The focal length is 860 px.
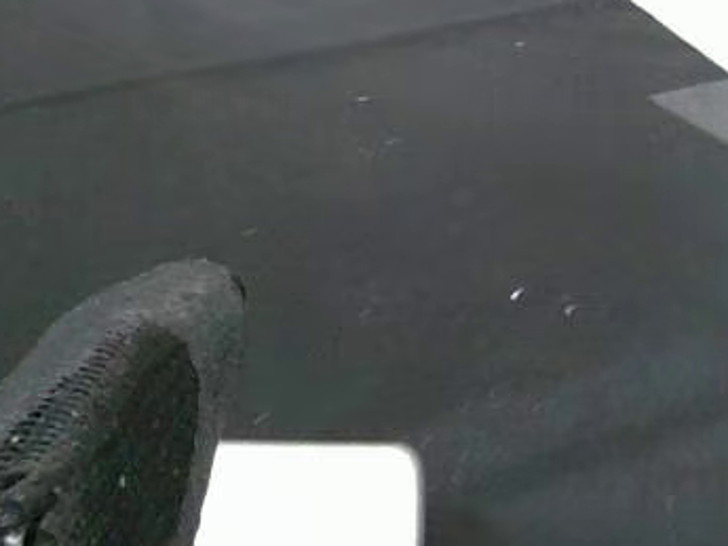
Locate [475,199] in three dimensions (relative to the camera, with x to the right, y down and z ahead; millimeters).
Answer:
(48, -31, 357)

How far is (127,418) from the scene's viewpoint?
0.244ft

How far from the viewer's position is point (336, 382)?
0.912ft

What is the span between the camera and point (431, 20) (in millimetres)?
487

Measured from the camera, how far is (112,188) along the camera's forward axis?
1.169 ft

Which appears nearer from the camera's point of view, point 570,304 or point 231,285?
point 231,285

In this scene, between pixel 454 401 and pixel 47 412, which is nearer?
pixel 47 412

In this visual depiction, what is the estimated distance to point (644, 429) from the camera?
253 mm

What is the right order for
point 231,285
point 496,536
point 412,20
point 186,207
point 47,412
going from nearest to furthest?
1. point 47,412
2. point 231,285
3. point 496,536
4. point 186,207
5. point 412,20

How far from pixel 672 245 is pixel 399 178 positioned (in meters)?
0.118

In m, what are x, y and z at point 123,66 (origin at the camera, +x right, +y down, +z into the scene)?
(-0.121, -0.105, 0.438)

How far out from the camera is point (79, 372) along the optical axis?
7.4 centimetres

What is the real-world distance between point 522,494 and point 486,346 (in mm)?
60

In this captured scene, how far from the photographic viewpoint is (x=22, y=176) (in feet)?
1.199

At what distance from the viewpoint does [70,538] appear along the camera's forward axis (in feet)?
0.219

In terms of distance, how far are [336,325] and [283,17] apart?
251mm

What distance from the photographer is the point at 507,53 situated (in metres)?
0.466

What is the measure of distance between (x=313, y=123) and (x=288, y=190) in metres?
0.056

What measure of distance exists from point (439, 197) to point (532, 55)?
0.150 meters

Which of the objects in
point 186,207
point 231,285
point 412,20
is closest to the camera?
point 231,285

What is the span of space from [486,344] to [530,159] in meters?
0.124

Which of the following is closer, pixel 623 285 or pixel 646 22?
pixel 623 285

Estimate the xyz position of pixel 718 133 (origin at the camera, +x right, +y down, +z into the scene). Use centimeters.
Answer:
(17.0, -6.6, 39.1)
